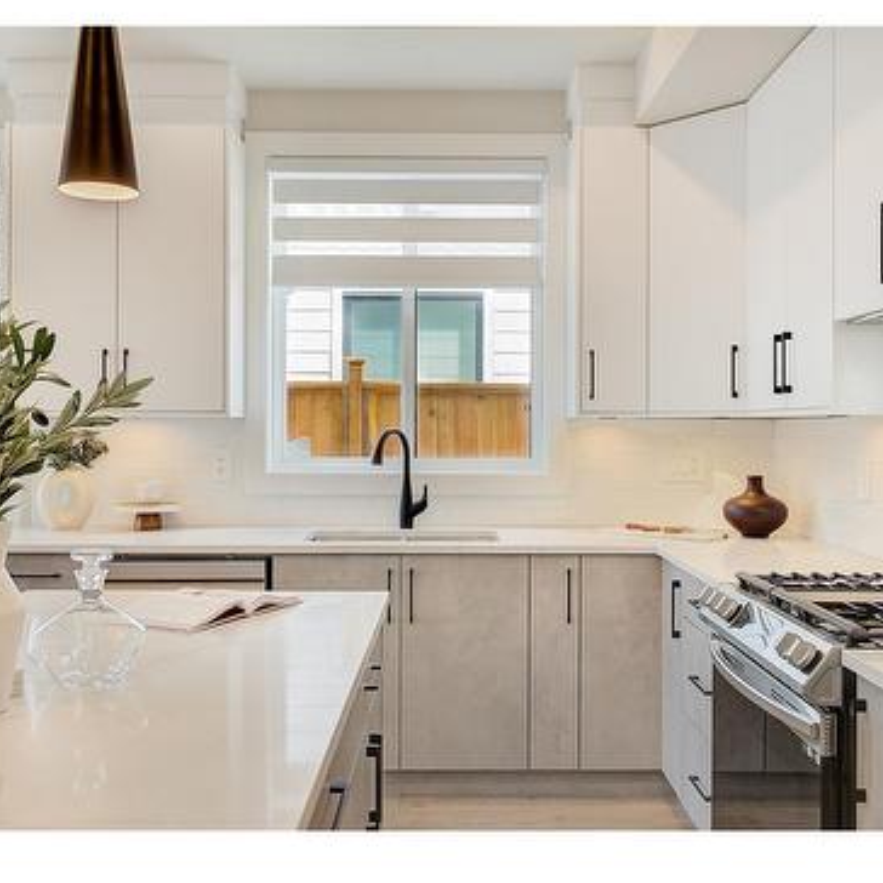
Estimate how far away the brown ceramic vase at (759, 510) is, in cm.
346.5
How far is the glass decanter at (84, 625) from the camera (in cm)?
149.2
